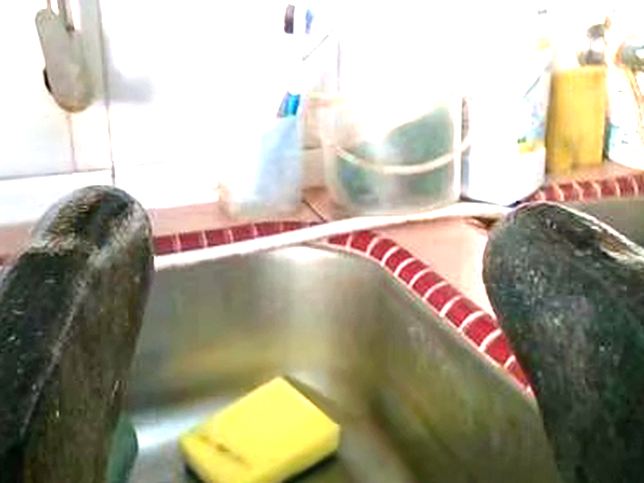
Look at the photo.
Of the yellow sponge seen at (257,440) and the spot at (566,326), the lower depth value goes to the spot at (566,326).
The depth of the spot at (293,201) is 52.0 cm.
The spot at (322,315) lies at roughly 50.7 cm from the camera.
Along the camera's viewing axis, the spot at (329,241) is 50.0 cm out.
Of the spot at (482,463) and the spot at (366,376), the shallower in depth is the spot at (482,463).
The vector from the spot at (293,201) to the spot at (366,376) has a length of 13.5 cm.
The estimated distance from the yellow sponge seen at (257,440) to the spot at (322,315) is 9.6 cm.
